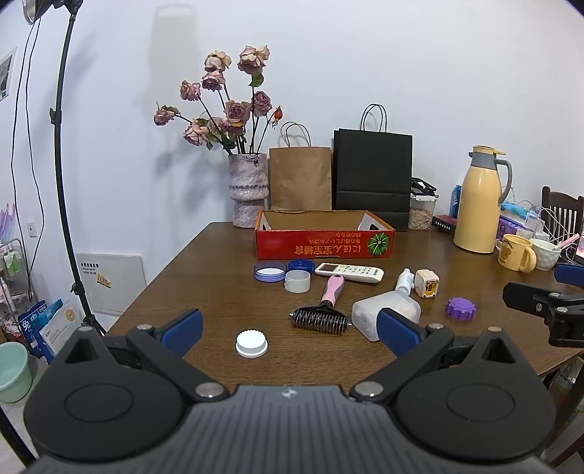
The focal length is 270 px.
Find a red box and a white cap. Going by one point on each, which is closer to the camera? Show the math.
Red box: pixel (284, 234), depth ≈ 59.3 cm
White cap: pixel (252, 344), depth ≈ 31.7 cm
Compare the depths: 31.7 < 59.3
Closer to the camera: white cap
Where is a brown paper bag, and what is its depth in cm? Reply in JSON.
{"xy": [299, 170], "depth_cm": 85.8}
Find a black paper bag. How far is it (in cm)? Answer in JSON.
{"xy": [372, 163], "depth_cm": 80.2}
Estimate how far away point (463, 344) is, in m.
0.083
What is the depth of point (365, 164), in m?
0.804
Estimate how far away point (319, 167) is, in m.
0.853
